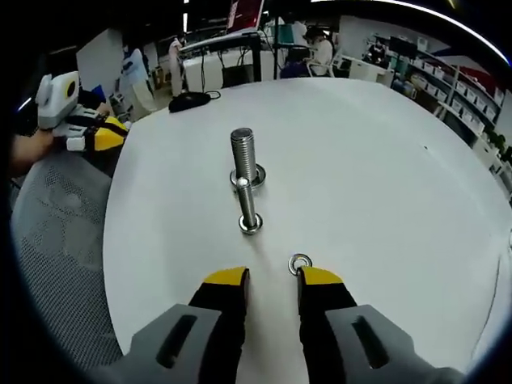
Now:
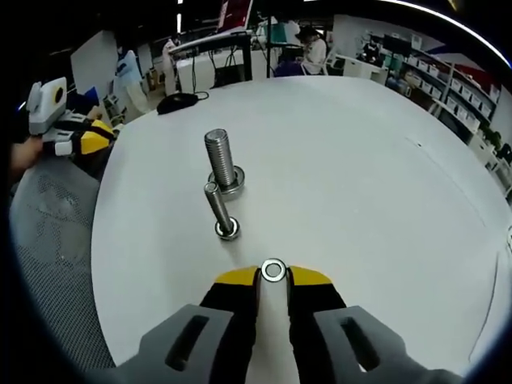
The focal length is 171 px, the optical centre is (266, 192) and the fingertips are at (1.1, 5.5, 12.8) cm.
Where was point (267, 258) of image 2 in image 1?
[293, 253]
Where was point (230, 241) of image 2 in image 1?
[252, 236]
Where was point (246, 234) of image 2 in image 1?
[267, 229]
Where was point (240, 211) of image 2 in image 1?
[261, 207]
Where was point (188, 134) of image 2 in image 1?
[201, 133]
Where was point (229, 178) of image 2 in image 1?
[251, 175]
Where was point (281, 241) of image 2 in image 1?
[301, 236]
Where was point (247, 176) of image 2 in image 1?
[266, 174]
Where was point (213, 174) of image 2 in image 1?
[235, 171]
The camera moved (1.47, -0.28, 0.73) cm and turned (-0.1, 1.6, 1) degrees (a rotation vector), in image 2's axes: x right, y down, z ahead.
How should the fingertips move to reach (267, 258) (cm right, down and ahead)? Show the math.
Same point in image 1: (293, 253)
Lens distortion: too large to triangulate
Depth ≈ 12.7 cm
Right of the camera ≈ 0.1 cm
Down from the camera ≈ 5.2 cm
Offset = (right, down, depth) - fingertips = (0.1, 5.2, 12.7) - (1.1, 5.5, 12.8) = (-1.0, -0.3, -0.1) cm
Would closing now pinch that exact spot? yes
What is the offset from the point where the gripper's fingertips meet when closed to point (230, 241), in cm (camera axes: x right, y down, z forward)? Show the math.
Same point in image 1: (252, 236)
Lens distortion: too large to triangulate
Depth ≈ 13.6 cm
Right of the camera ≈ -3.0 cm
Down from the camera ≈ 4.1 cm
Offset = (right, down, depth) - fingertips = (-3.0, 4.1, 13.6) - (1.1, 5.5, 12.8) = (-4.1, -1.4, 0.8) cm
Would closing now pinch that exact spot? maybe
